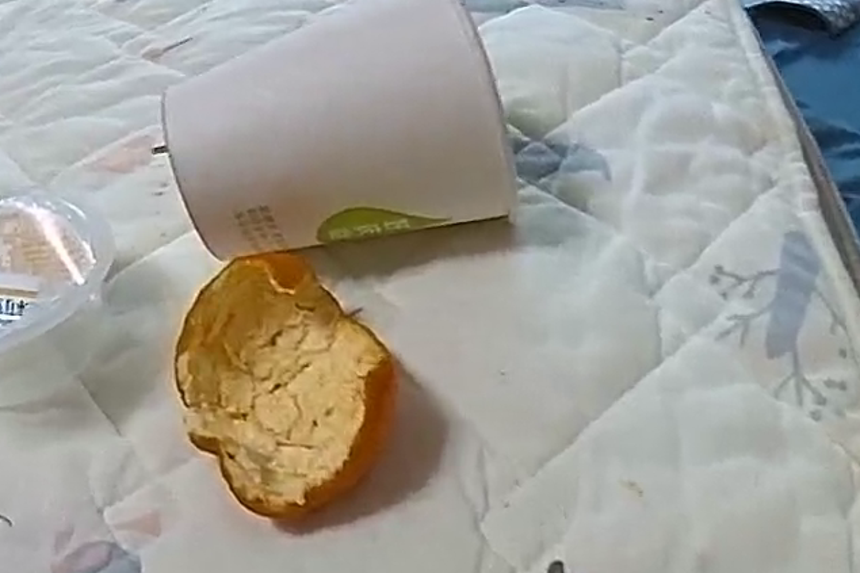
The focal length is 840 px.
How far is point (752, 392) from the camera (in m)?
0.180
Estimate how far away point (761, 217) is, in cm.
21.3
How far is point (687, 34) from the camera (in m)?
0.284
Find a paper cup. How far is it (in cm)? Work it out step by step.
Pixel: (354, 128)
Edges: (172, 165), (494, 84)
Apparent size = sqrt((494 - 172)^2 + (165 - 84)^2) = 332 px
True size: about 8.3 cm
Distance = focal length * true size / apparent size = 840 * 8.3 / 332 = 21.0 cm
